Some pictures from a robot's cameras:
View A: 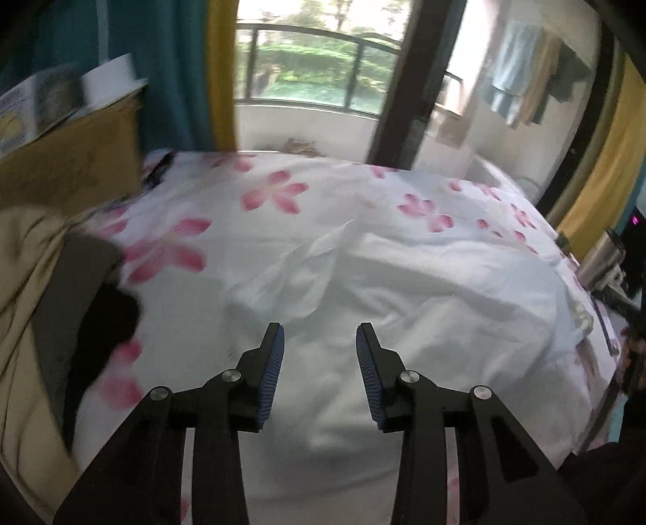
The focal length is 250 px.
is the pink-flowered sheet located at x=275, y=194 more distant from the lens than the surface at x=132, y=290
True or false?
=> true
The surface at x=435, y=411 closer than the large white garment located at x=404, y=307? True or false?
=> true
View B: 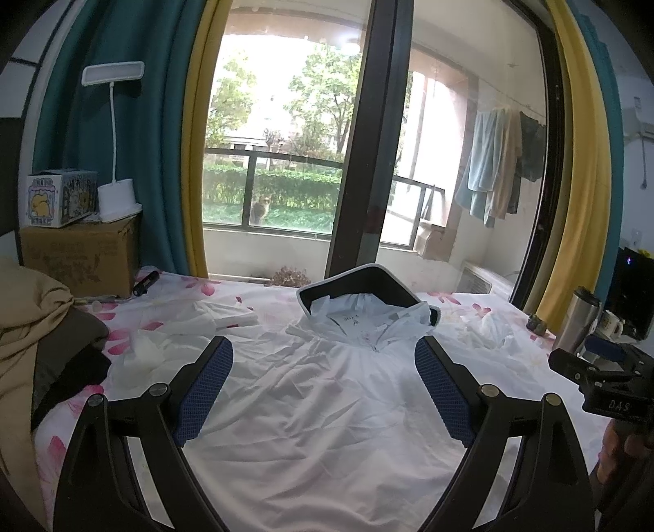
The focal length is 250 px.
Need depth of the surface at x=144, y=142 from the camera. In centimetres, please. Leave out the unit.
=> 33.3
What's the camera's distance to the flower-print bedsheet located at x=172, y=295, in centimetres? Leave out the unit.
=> 41.6
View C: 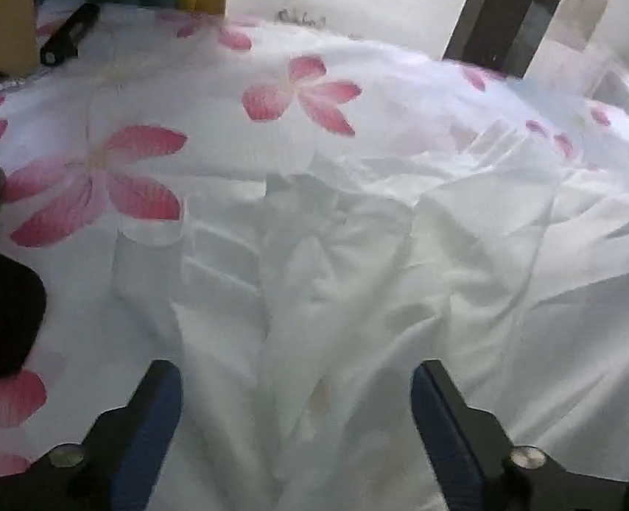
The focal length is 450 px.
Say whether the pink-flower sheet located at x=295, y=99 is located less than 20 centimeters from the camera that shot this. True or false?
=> false
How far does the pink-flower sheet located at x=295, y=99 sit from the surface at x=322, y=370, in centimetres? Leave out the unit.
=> 20.2
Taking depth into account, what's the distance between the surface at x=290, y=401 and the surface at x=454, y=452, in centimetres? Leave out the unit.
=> 8.2
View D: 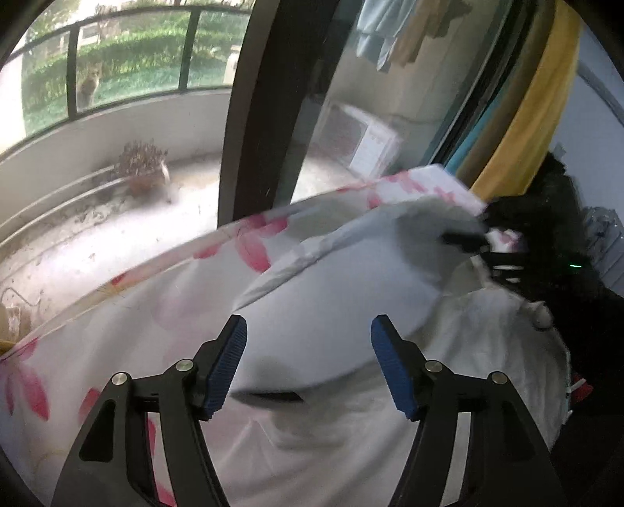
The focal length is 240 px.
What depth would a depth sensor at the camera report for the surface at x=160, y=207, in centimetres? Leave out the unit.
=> 113.5
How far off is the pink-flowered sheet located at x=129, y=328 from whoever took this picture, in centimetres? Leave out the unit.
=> 13.4
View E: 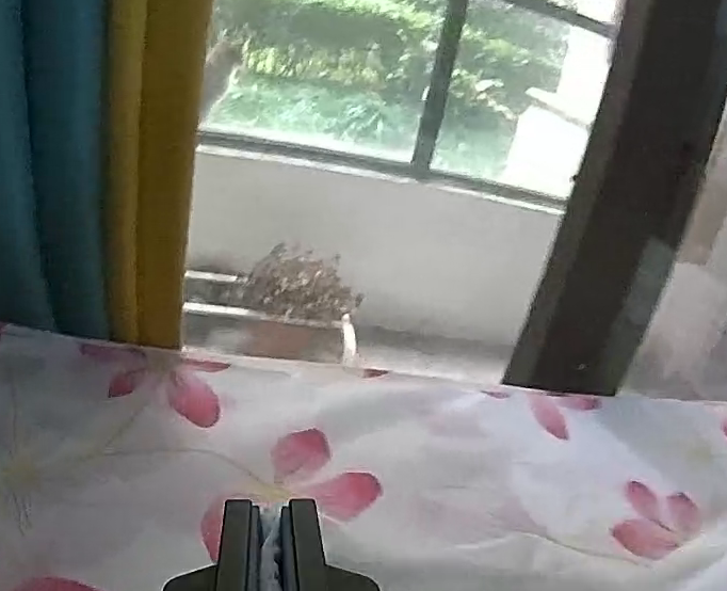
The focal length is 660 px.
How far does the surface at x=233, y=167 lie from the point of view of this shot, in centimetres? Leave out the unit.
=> 169.9
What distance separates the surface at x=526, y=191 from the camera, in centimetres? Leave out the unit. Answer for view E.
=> 204.0
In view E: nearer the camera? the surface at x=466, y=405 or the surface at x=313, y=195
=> surface at x=466, y=405
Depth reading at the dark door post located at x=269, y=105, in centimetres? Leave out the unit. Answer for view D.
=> 18.7
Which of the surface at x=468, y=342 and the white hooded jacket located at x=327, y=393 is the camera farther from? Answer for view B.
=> surface at x=468, y=342
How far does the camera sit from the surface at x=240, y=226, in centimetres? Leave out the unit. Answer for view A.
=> 26.7
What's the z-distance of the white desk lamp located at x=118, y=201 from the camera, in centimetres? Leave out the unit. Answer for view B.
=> 38.8
